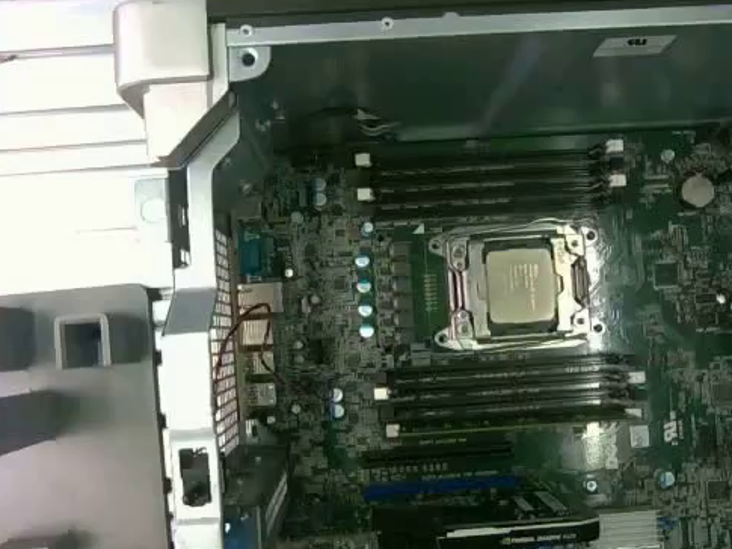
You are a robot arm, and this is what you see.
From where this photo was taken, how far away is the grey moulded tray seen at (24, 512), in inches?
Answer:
14
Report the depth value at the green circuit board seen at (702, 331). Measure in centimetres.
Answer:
36
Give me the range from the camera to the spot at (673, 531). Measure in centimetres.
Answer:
35
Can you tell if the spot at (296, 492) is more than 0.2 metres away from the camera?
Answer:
Yep
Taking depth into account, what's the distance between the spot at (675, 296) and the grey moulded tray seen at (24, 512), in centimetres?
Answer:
42
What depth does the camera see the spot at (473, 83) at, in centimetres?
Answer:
28
